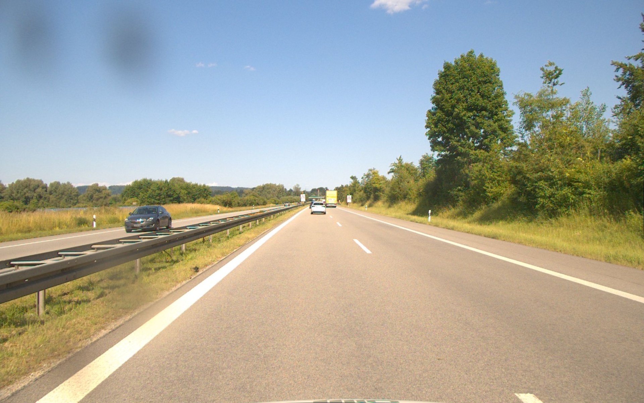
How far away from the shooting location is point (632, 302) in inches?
330

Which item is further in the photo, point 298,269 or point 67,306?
point 298,269

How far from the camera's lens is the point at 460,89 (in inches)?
1778

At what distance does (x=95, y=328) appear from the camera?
247 inches

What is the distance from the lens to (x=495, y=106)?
45669mm

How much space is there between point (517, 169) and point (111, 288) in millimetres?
26396

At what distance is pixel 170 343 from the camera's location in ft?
18.8

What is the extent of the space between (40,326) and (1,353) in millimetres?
998

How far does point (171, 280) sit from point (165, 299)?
1.74 meters

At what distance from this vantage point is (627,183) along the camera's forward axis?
883 inches

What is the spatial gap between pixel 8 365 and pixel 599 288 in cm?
915

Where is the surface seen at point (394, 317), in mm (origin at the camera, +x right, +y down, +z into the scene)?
(884, 1495, 7130)

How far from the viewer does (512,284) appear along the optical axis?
10.1 metres

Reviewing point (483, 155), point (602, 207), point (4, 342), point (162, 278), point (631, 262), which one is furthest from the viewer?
point (483, 155)

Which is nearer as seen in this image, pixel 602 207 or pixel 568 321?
pixel 568 321

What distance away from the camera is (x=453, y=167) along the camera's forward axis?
5228 cm

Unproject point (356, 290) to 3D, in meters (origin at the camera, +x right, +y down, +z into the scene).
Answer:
(0.49, 1.50, 9.22)

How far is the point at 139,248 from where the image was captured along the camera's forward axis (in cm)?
1034

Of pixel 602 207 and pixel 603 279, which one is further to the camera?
pixel 602 207

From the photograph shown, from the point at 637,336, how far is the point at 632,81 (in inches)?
1645

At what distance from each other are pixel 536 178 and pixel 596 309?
22.4 metres

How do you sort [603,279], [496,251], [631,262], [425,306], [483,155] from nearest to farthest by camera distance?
[425,306]
[603,279]
[631,262]
[496,251]
[483,155]

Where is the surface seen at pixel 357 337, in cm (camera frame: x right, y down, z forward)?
(34, 151, 615)
